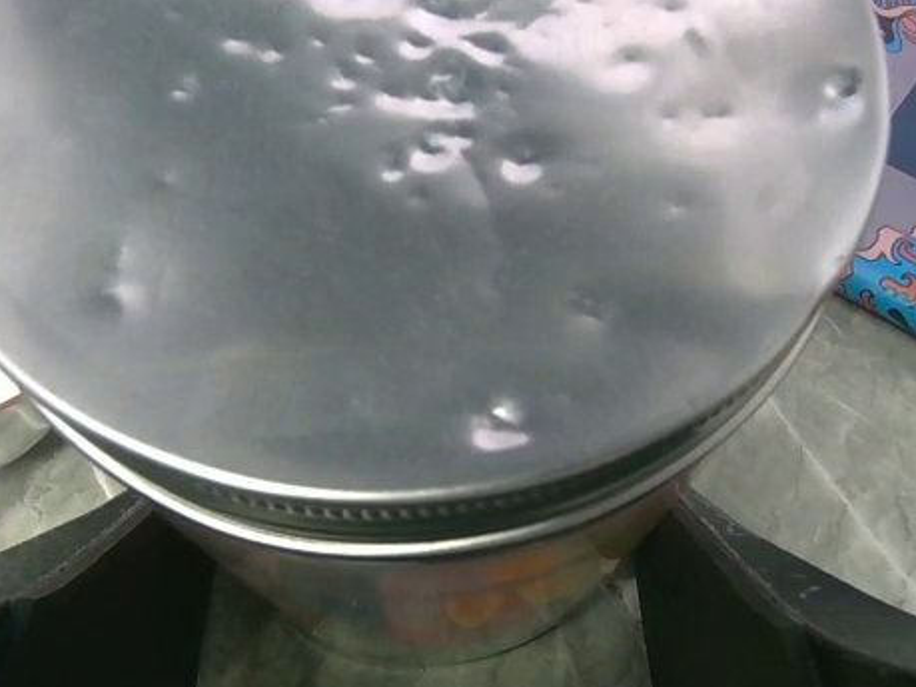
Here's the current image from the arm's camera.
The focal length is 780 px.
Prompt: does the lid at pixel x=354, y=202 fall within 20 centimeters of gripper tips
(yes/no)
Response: yes

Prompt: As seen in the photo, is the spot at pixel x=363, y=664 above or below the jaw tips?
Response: below

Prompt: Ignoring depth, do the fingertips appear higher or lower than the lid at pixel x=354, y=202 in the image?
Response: lower

